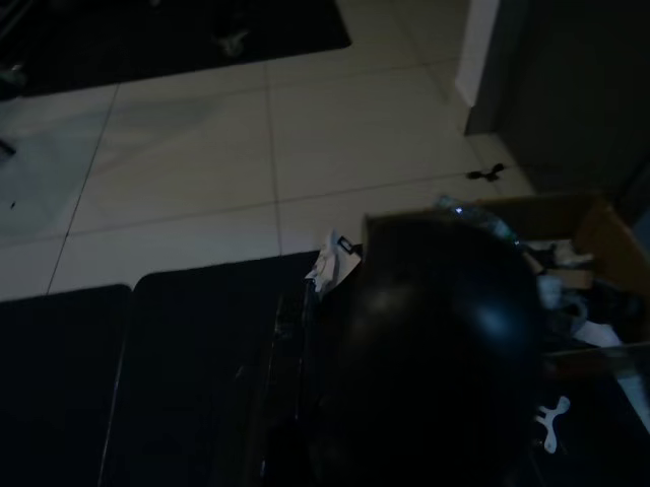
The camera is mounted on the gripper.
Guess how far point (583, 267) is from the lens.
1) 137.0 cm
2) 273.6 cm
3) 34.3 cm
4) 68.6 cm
4)

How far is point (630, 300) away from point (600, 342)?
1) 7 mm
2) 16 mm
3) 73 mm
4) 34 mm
3)

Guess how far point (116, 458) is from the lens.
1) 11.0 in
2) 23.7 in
2)

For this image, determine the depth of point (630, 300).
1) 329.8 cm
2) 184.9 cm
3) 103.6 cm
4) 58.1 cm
4)

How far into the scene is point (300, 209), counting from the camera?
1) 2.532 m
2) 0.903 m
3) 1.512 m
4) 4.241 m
2)

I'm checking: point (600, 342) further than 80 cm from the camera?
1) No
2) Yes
1)

